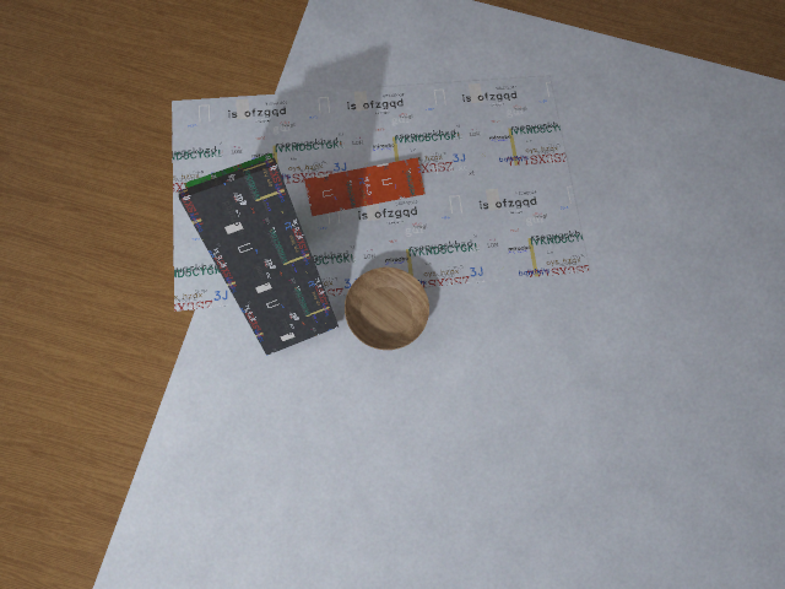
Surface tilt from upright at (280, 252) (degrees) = 34
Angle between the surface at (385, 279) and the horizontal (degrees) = 45
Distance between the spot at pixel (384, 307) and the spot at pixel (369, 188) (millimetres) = 167
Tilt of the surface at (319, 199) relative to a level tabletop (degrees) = 12
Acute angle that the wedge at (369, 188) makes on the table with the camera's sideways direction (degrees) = 13
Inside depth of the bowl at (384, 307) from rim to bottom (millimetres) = 23
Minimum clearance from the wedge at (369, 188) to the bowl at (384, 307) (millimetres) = 101
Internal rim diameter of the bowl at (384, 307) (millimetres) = 104
